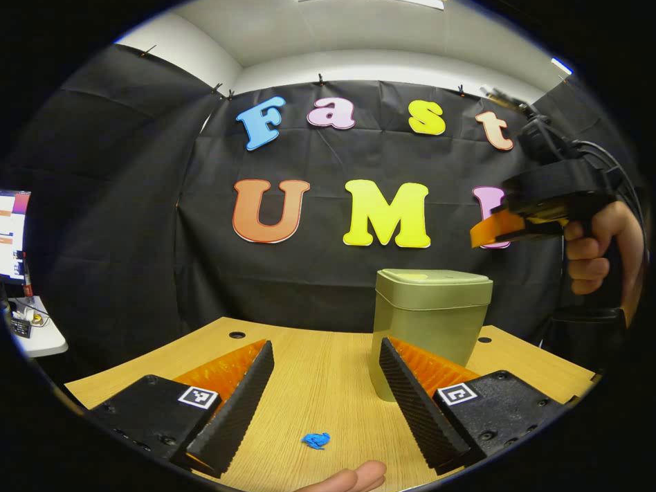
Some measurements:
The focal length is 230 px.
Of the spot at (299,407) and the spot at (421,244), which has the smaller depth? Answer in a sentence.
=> Between the spot at (299,407) and the spot at (421,244), the one closer to the camera is the spot at (299,407).
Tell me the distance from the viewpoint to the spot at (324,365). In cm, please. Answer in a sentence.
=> From where the picture was taken, the spot at (324,365) is about 43.9 cm away.
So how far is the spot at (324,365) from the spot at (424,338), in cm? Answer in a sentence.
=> The spot at (324,365) and the spot at (424,338) are 27.2 cm apart.
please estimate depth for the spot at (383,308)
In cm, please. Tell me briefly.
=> The spot at (383,308) is at a depth of 35.5 cm.
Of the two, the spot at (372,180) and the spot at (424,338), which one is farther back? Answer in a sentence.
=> From the camera's viewpoint, the farther of the spot at (372,180) and the spot at (424,338) is the spot at (372,180).
